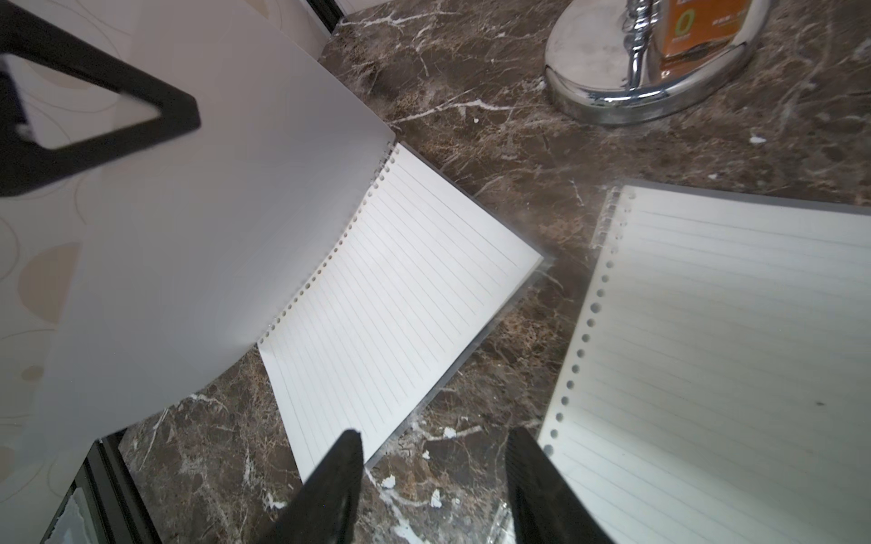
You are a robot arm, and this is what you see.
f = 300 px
1. would 30 cm of forward travel leave the gripper short of the orange label seen at (698, 23)
No
2. Sideways, where's the orange label seen at (698, 23) compared to the fingertips, in cm? A rough figure will do. Use a full sentence.
The lateral shift required before the jaws line up with the orange label seen at (698, 23) is 16 cm right.
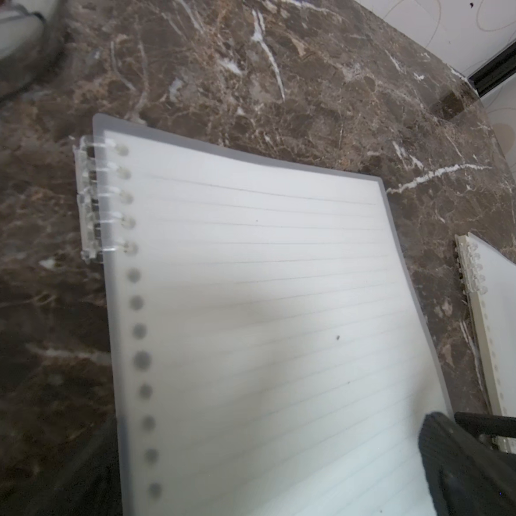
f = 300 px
3. would 30 cm of forward travel leave the gripper short of the smaller notebook seen at (515, 328)
No
4. Sideways, where's the smaller notebook seen at (515, 328) compared to the fingertips, in cm? A rough figure will do. Use a full sentence.
The lateral shift required before the jaws line up with the smaller notebook seen at (515, 328) is 22 cm right.
